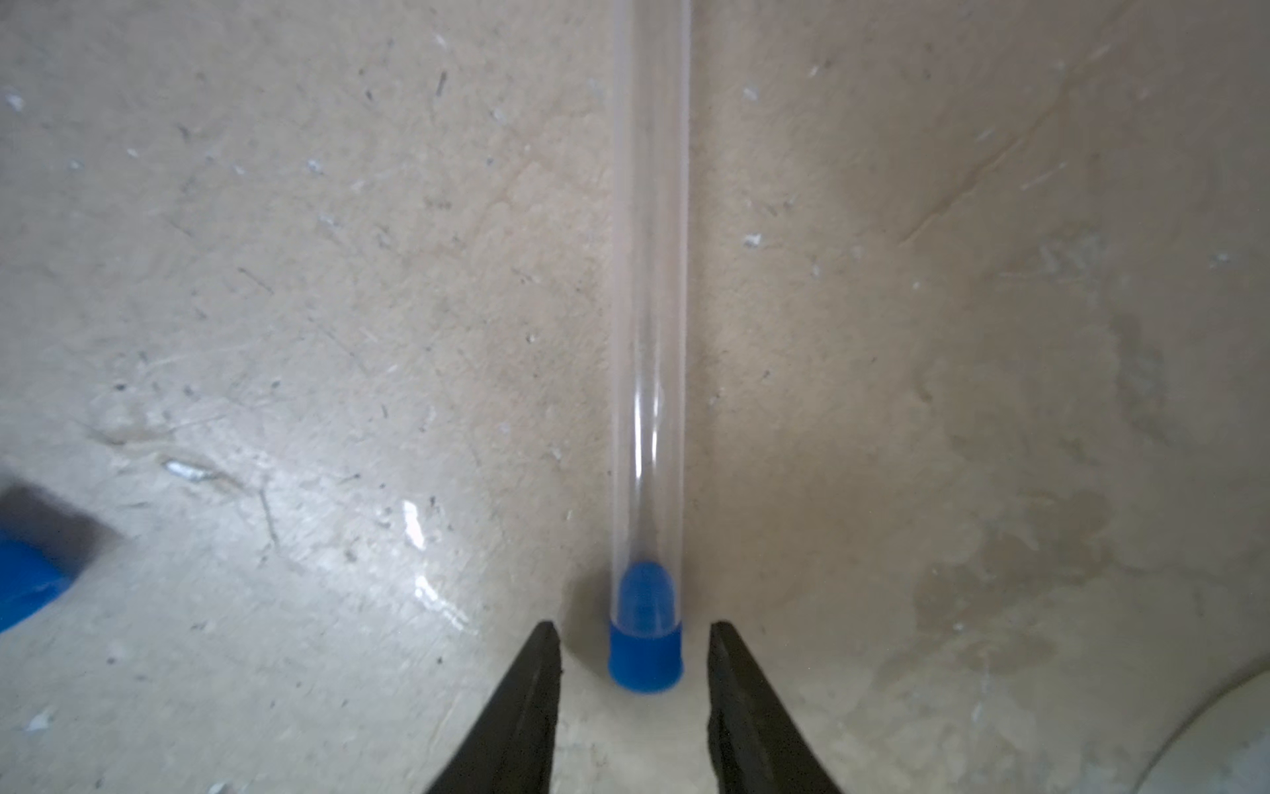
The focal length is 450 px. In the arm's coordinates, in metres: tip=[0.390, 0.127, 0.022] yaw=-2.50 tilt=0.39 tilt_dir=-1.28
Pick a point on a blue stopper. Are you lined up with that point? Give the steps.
Blue stopper: pixel (645, 654)
Where the gripper would land: (635, 649)
Gap right in the picture ≈ 0.001 m
Gap up in the picture ≈ 0.002 m
Picture right, in the arm's axes = (cos(yaw), sin(yaw)) = (cos(-2.50), sin(-2.50)) = (-0.801, -0.598)
Picture up, in the arm's axes = (-sin(yaw), cos(yaw)) = (0.598, -0.801)
Move = gap right * picture right + gap up * picture up = 0.001 * (-0.801, -0.598) + 0.002 * (0.598, -0.801) = (0.000, -0.002) m
New position = tip + move = (0.390, 0.127) + (0.000, -0.002) = (0.390, 0.125) m
Distance to move = sqrt(0.000^2 + (-0.002)^2) = 0.002 m
Lined up (within 0.02 m)? 0.002 < 0.02, so yes
